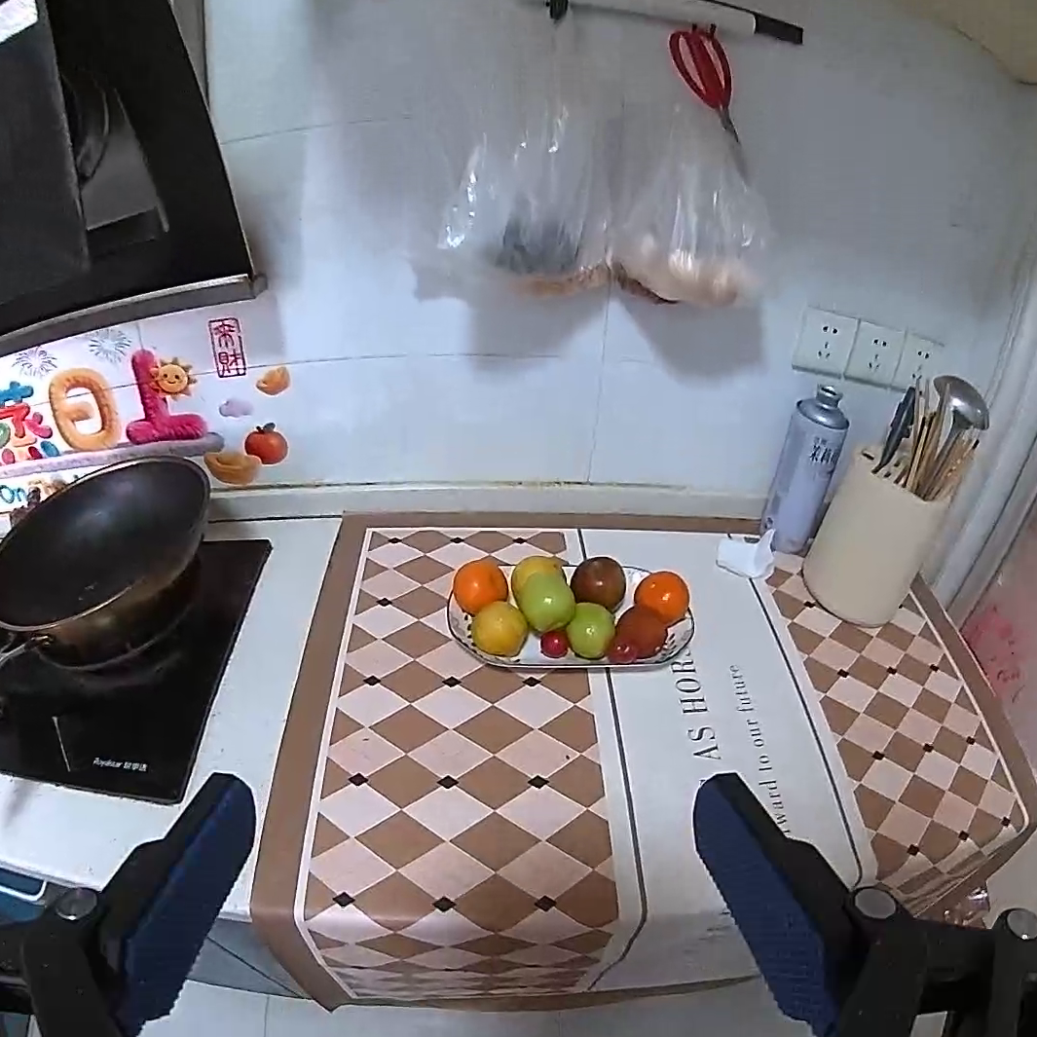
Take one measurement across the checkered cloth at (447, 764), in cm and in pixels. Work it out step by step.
True size ≈ 26.4 cm
Endpoints: (322, 762), (599, 767)
Size in pixels = √((599 − 322)² + (767 − 762)²) = 277 px
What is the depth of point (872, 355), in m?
0.639
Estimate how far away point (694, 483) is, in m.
0.814
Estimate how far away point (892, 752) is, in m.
0.533
